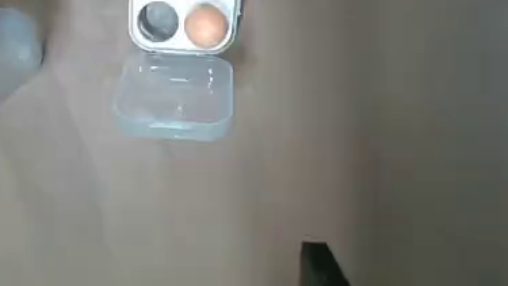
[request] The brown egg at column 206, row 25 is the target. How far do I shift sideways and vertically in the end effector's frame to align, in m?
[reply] 0.030 m right / 0.058 m up.
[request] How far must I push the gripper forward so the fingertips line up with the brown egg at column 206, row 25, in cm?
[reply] 35.1 cm.
